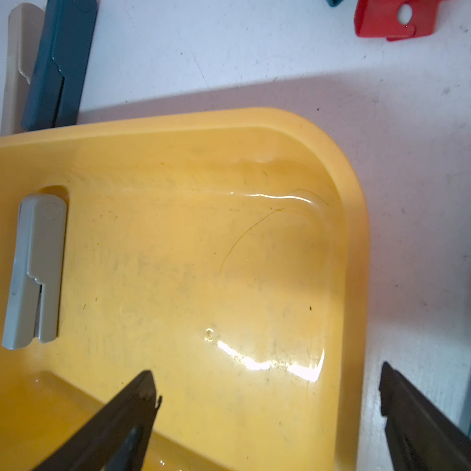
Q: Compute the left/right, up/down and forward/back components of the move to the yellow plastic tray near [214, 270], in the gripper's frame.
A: Go 4.7 centimetres left, 2.5 centimetres down and 10.6 centimetres forward.
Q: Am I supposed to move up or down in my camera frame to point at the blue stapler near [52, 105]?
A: Up in the wrist-cam view.
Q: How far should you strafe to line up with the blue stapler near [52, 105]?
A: Roughly 22.2 centimetres left.
